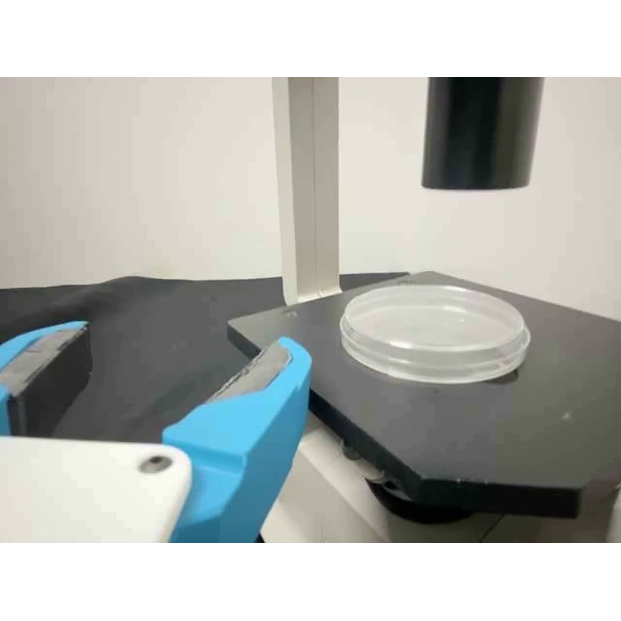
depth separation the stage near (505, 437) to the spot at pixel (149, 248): 0.884 metres
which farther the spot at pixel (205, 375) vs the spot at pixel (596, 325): the spot at pixel (205, 375)
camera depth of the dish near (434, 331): 0.214 metres
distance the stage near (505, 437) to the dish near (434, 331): 0.072 metres
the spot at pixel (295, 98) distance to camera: 0.279 metres
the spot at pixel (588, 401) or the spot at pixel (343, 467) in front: the spot at pixel (588, 401)
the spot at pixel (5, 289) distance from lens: 1.073 metres
